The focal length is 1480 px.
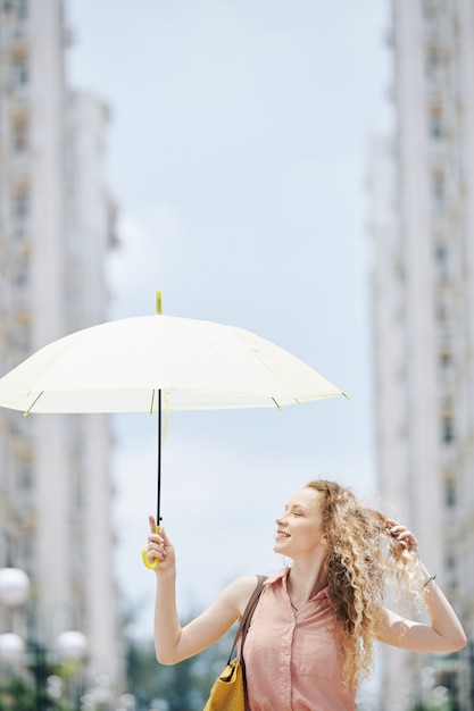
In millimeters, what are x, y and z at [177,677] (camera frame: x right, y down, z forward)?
(-3085, 16817, 77312)

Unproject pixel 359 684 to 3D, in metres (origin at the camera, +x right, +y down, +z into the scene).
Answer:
(0.37, 0.99, 4.48)

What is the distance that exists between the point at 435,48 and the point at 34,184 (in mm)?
16890

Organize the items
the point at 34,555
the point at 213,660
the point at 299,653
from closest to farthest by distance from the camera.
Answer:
the point at 299,653, the point at 34,555, the point at 213,660

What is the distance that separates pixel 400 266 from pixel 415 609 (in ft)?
181

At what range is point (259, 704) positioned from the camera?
4.40 m

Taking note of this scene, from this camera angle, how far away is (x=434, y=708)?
42531 mm

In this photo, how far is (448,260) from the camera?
183 ft

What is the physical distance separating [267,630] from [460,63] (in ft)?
158

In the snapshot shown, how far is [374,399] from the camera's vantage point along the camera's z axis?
75.0 meters

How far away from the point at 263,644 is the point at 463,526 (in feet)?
159

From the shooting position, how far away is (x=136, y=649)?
7912 cm

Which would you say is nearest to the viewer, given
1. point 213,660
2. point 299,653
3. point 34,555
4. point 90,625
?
point 299,653

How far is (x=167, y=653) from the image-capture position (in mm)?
4531

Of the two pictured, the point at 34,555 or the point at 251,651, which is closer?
the point at 251,651

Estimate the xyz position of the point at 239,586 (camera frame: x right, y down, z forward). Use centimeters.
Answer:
(1, 72, 459)

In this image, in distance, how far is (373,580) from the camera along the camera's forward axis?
4.63m

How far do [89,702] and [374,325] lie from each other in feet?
139

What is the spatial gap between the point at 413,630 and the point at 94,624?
6039 centimetres

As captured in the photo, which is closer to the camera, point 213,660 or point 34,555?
point 34,555

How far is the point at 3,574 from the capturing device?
16.1 metres

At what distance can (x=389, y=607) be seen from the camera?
4.82m

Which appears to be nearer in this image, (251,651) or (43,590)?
(251,651)
